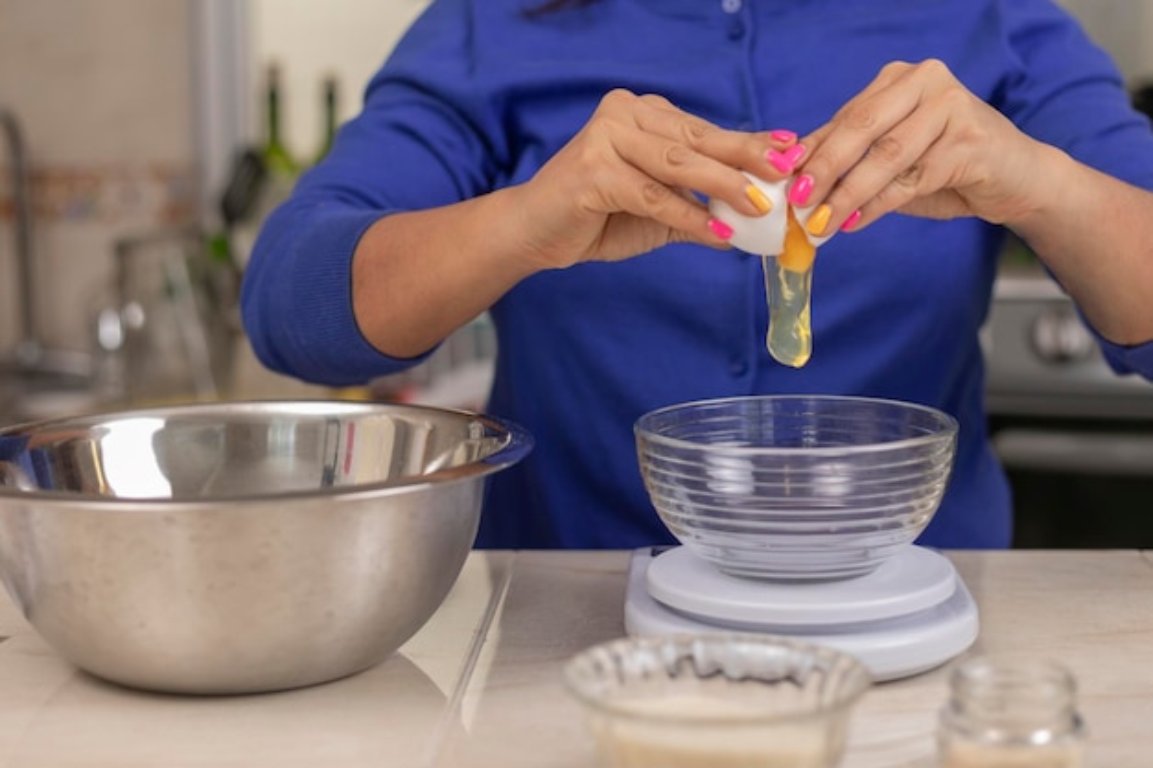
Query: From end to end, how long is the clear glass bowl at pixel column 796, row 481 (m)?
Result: 0.161 m
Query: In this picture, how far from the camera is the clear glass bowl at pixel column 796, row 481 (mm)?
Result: 1263 mm
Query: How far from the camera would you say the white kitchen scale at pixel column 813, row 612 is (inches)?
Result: 49.6 in
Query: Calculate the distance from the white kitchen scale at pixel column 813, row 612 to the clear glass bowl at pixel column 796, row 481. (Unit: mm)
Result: 69 mm
